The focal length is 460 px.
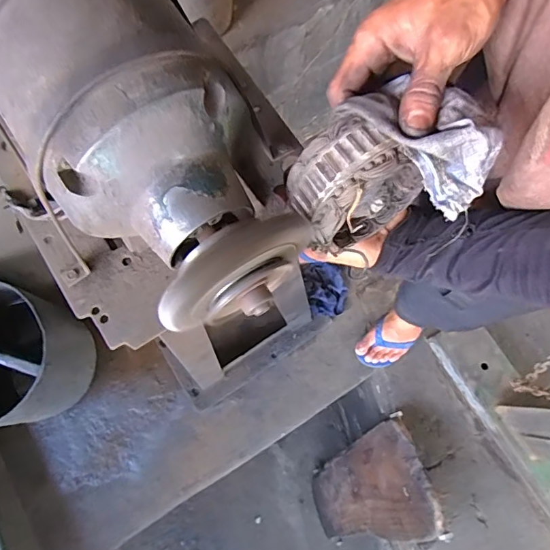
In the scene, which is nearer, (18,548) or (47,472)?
(18,548)

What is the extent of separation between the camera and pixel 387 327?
1.19 m

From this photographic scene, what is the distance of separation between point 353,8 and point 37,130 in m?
0.84

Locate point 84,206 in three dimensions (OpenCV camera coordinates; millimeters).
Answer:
(-131, -46, 312)

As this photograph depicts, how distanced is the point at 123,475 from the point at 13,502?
0.873 ft

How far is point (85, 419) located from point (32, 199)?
34.62 inches

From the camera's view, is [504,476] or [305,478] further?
[305,478]

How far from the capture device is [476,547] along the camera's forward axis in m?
1.15

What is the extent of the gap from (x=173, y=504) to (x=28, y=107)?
3.656 ft

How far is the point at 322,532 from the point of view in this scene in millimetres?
1880

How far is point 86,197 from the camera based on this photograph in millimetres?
303

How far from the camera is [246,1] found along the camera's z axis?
2.934 feet

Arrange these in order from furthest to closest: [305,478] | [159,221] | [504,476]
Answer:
[305,478] → [504,476] → [159,221]

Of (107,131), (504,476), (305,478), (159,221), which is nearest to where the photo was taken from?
(107,131)

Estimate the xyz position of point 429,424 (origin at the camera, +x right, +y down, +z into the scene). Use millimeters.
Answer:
(405, 398, 1211)

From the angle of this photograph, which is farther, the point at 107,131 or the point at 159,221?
the point at 159,221

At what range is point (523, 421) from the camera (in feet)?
3.44

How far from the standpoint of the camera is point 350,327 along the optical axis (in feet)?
4.12

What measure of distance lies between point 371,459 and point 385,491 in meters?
0.09

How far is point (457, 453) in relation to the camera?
1.19 m

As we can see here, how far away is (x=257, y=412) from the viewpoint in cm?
121.3

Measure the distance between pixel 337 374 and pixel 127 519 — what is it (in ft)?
2.15

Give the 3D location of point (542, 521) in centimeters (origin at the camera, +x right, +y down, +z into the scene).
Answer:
(66.7, 61.8, 114.8)
